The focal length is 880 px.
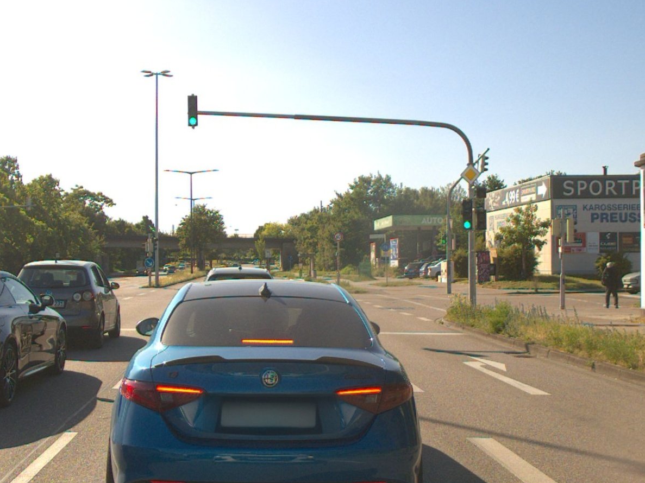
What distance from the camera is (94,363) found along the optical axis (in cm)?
1359

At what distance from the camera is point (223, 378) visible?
453 cm

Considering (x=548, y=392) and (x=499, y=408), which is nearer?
(x=499, y=408)

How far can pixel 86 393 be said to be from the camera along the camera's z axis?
33.9 feet

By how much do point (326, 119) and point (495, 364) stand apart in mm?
11867

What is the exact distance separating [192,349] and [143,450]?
0.59 m

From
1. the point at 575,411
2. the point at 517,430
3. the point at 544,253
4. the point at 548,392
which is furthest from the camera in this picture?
the point at 544,253

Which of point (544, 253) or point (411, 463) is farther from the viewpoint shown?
point (544, 253)

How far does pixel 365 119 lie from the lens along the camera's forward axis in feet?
82.0

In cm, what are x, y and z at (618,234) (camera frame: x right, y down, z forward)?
(1871, -38, 5704)

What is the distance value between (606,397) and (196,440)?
780 cm

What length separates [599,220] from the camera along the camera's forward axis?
2242 inches

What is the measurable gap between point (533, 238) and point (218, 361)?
51.7m

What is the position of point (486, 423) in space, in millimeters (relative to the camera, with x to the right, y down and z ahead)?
(1652, 1759, 8981)

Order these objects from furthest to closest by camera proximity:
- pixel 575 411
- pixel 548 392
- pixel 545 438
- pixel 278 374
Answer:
pixel 548 392
pixel 575 411
pixel 545 438
pixel 278 374

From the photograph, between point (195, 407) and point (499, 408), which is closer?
point (195, 407)

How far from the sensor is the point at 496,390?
11.5 metres

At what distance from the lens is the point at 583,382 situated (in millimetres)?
12615

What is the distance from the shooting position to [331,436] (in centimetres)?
456

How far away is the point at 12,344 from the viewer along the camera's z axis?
9.50 meters

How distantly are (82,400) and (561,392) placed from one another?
6.00 m

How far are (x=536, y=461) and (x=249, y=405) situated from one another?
3.44 meters

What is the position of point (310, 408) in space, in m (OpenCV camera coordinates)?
(-0.06, 0.83, 4.57)
